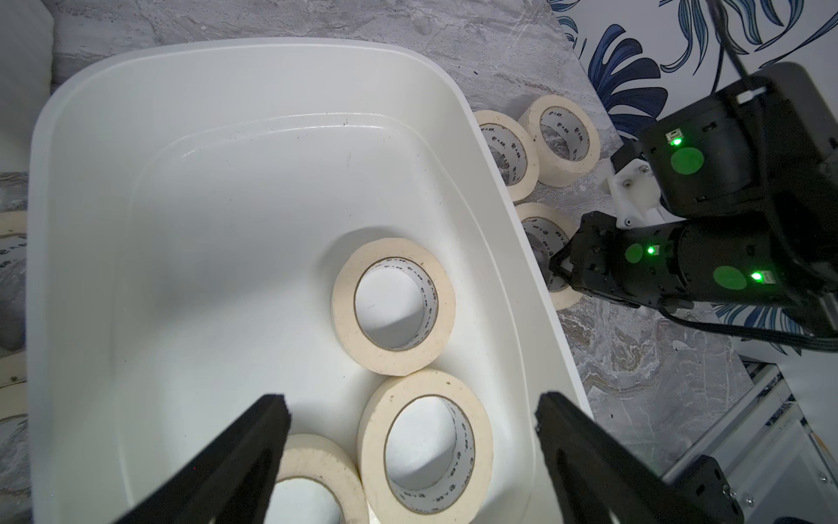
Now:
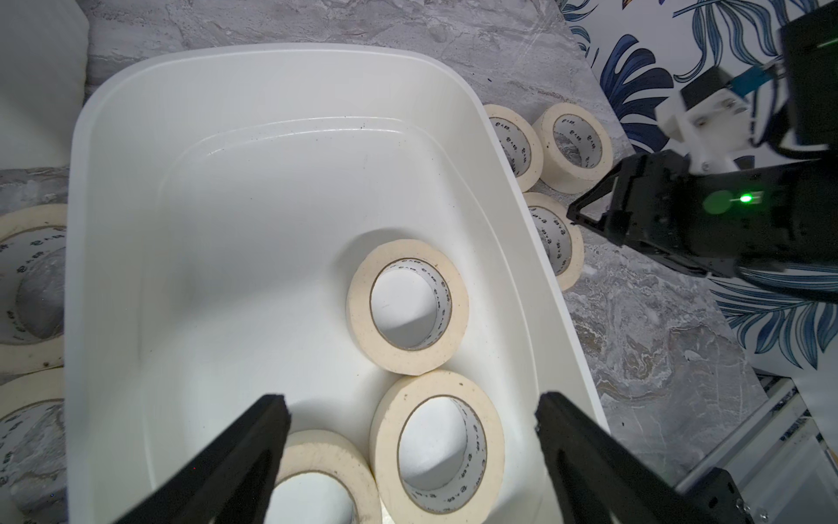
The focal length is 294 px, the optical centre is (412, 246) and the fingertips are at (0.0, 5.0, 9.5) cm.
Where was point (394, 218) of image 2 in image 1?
[379, 217]
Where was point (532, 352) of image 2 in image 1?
[520, 349]
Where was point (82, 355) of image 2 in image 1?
[47, 367]
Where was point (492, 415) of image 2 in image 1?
[480, 413]
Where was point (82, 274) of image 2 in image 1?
[44, 282]
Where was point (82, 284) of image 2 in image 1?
[44, 293]
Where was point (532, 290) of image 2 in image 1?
[519, 288]
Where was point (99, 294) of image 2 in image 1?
[64, 304]
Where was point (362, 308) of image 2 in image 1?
[346, 309]
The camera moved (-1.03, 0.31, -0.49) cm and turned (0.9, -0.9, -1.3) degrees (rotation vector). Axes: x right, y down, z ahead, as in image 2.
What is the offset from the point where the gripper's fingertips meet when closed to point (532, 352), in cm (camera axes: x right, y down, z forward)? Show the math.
Match in image 1: (520, 349)
Lens distortion: small
Without the rotation = (520, 349) rotated by (-0.9, 0.9, 1.3) degrees = (523, 357)
Shift in x = 523 - 532 = -9 px, too small to triangulate
Depth ≈ 28.9 cm
Right of the camera ≈ 11.8 cm
Down from the camera ≈ 9.8 cm
From the fingertips = (right, down, depth) - fingertips = (11.8, 9.8, 28.9) - (0.0, 5.0, 9.5) = (11.8, 4.8, 19.4) cm
Would the fingertips close on that exact spot? no
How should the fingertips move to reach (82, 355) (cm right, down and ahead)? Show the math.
Match in image 1: (47, 367)
Lens distortion: small
Without the rotation = (47, 367) rotated by (-0.9, 0.9, 1.3) degrees = (54, 362)
Shift in x = 54 - 82 = -28 px
Pixels from centre = 54 - 412 = -358 px
Depth = (focal length × move right - pixels from centre × move ahead) / shift = (294 × (-1.03) - (-358) × (-0.49)) / (-28) = (-302.82 - 175.42) / (-28) = -478.24 / (-28) = 17.1 cm
Right of the camera ≈ -19.2 cm
Down from the camera ≈ 6.0 cm
From the fingertips = (right, down, depth) - fingertips = (-19.2, 6.0, 17.1) - (0.0, 5.0, 9.5) = (-19.2, 1.0, 7.6) cm
Would the fingertips close on that exact spot? no
